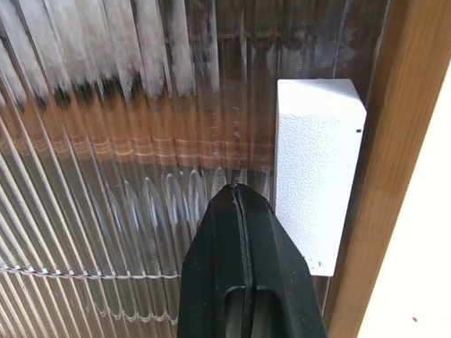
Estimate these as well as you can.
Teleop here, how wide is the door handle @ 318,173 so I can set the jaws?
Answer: 1.9 centimeters.
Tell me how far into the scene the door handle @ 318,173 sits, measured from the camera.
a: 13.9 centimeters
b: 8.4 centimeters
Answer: b
